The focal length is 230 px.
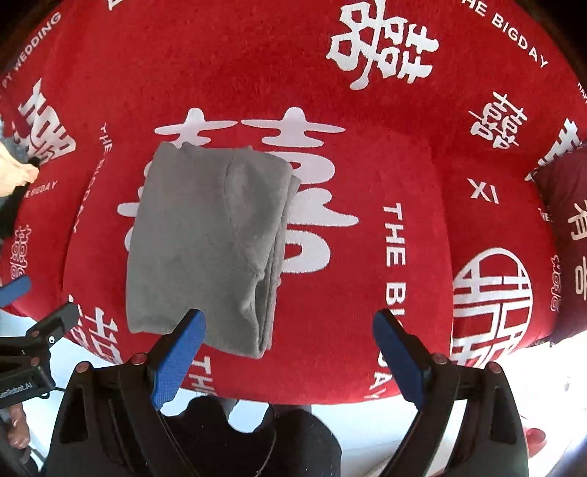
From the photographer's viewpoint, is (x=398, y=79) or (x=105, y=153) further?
(x=105, y=153)

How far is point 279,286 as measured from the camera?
0.958 feet

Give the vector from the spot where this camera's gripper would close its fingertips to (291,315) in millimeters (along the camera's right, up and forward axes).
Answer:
(4, -49, 158)

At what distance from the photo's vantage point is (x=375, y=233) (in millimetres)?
317

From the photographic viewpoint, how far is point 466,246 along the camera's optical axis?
0.34 metres

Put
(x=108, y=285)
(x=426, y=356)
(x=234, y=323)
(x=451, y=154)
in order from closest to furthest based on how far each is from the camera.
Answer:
(x=426, y=356) < (x=234, y=323) < (x=108, y=285) < (x=451, y=154)

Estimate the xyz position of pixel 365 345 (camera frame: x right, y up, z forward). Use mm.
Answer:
(108, -134, 283)

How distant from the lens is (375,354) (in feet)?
0.92

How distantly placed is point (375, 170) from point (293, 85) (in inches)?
8.14

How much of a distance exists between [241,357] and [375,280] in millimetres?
215

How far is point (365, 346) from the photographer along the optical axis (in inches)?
11.11

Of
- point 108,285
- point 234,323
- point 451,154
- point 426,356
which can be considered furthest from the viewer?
point 451,154

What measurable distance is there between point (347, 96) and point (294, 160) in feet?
0.54

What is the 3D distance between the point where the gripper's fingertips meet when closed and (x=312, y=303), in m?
0.17

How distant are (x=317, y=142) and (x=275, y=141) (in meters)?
0.07

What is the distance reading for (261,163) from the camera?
0.29m

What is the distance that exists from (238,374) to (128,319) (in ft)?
0.57

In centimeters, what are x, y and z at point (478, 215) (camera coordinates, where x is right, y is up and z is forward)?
(40.0, 7.1, 34.3)

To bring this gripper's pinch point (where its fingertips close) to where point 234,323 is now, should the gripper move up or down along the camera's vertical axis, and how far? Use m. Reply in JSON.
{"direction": "down", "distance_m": 0.046}

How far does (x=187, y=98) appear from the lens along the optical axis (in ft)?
1.08

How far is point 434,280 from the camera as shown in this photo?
0.31 m

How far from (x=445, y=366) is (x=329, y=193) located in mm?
296

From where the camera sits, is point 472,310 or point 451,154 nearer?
point 472,310

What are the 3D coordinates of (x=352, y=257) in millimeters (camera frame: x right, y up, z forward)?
(90, -11, 306)

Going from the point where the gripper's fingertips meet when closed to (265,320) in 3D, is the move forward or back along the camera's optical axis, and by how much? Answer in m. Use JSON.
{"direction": "forward", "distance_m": 0.126}

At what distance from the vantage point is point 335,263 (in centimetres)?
30.3
